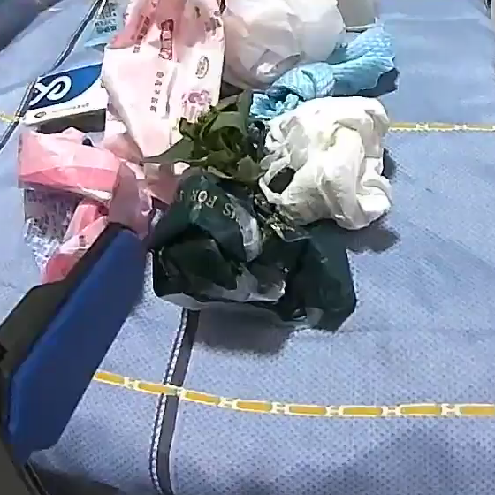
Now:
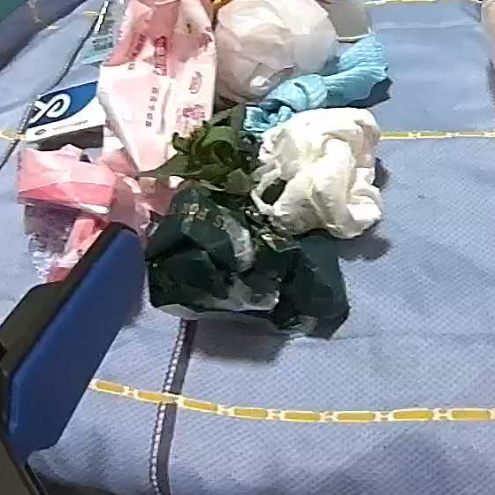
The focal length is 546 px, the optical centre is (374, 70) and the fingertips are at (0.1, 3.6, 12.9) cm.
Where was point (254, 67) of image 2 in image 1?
[260, 54]
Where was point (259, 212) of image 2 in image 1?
[267, 201]
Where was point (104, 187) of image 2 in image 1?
[107, 172]
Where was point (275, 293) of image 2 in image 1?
[281, 284]
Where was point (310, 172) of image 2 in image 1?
[320, 161]
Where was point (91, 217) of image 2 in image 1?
[93, 202]
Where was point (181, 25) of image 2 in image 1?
[189, 8]
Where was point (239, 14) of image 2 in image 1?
[247, 0]
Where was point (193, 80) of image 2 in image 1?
[200, 65]
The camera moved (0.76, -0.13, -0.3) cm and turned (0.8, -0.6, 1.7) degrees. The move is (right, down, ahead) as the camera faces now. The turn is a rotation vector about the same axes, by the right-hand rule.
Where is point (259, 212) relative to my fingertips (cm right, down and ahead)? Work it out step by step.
Match in image 1: (267, 201)
Lens distortion: small
With the camera's turn undone = (267, 201) rotated by (-0.8, 0.6, -1.7) degrees = (277, 212)
Shift in x = 277 − 259 = 18 px
Pixels from centre = 277 − 374 = -97 px
Depth = (focal length × move right − pixels from centre × move ahead) ÷ shift = (546 × 0.76 − (-97) × (-0.3)) ÷ 18 = (414.96 − 29.1) ÷ 18 = 385.86 ÷ 18 = 21.4 cm
Right of the camera ≈ -4.7 cm
Down from the camera ≈ 5.8 cm
Offset = (right, down, depth) − fingertips = (-4.7, 5.8, 21.4) − (0.1, 3.6, 12.9) = (-4.8, 2.2, 8.5) cm
Is that point where the fingertips would close? no
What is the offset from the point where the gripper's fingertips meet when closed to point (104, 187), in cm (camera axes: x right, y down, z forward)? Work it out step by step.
Match in image 1: (107, 172)
Lens distortion: too large to triangulate
Estimated depth ≈ 21.2 cm
Right of the camera ≈ -11.7 cm
Down from the camera ≈ 5.1 cm
Offset = (right, down, depth) − fingertips = (-11.7, 5.1, 21.2) − (0.1, 3.6, 12.9) = (-11.8, 1.5, 8.3) cm
Is that point where the fingertips would close? no
